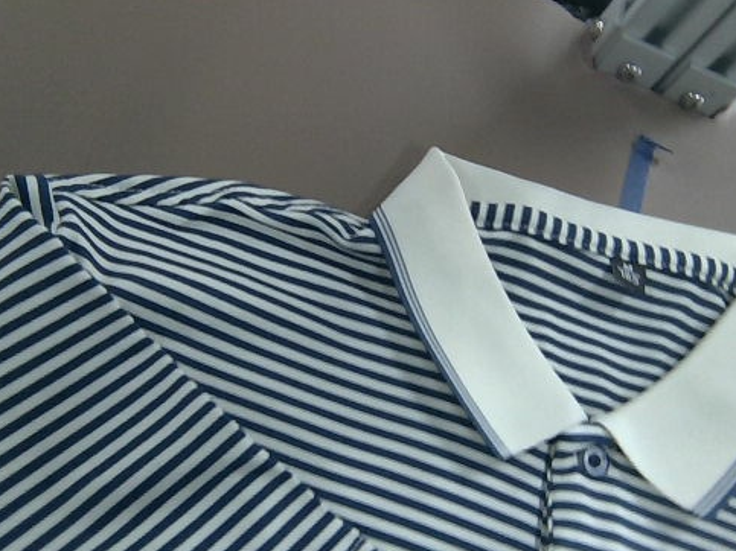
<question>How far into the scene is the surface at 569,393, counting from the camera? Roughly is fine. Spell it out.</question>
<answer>Two hundred fifty-three millimetres.</answer>
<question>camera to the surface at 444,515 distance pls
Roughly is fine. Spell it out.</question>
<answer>Two hundred twenty-five millimetres.</answer>
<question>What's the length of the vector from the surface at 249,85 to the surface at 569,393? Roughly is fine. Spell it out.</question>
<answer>One hundred sixty-nine millimetres.</answer>
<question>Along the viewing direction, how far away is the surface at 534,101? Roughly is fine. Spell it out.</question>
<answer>Three hundred sixteen millimetres.</answer>
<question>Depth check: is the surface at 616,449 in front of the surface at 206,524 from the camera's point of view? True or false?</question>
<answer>False.</answer>
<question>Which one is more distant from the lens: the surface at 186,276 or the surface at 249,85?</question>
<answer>The surface at 249,85.</answer>
